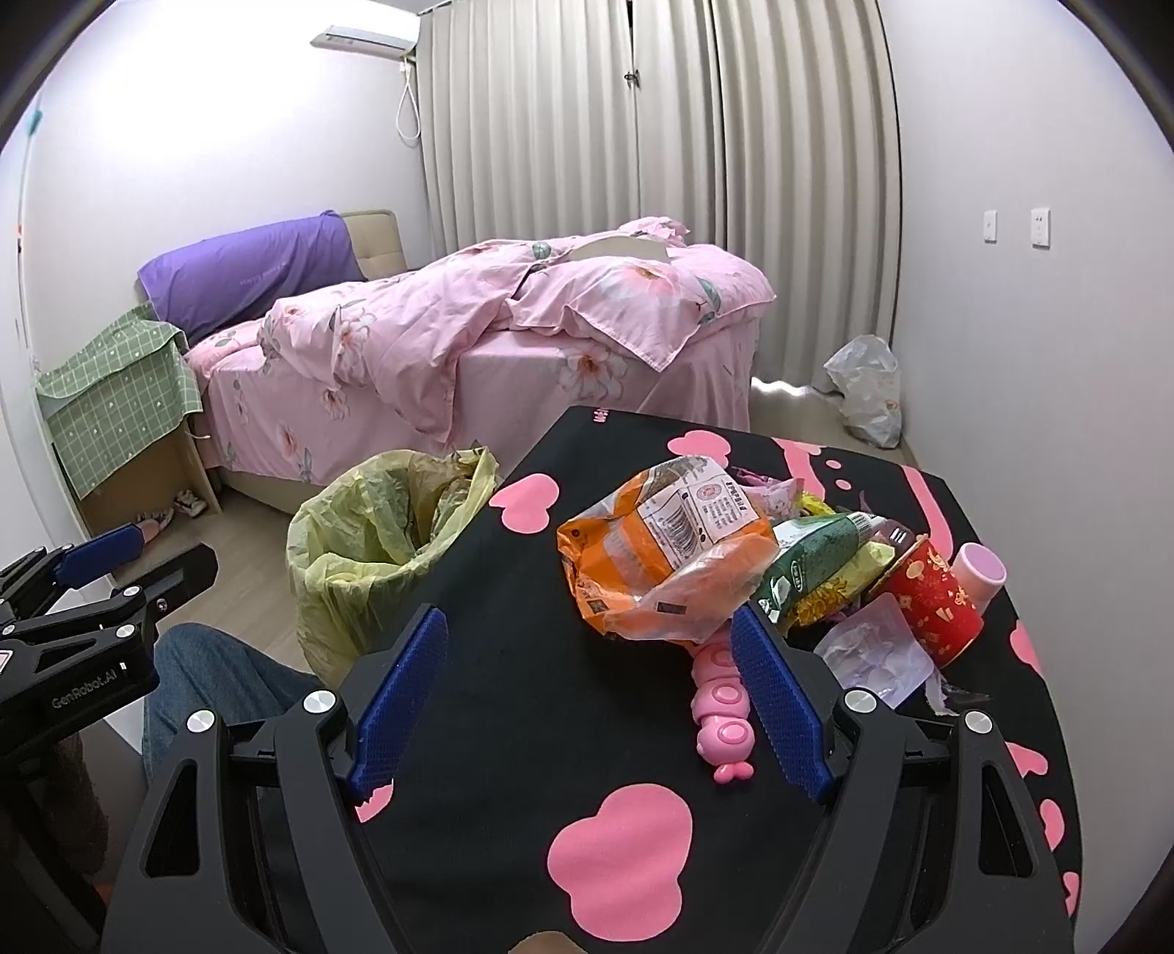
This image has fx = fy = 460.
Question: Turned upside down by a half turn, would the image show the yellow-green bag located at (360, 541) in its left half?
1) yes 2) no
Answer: 2) no

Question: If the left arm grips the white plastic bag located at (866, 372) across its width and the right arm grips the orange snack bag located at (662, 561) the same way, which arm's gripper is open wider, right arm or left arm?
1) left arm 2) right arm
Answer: 1) left arm

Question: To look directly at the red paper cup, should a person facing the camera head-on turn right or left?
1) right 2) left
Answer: 2) left

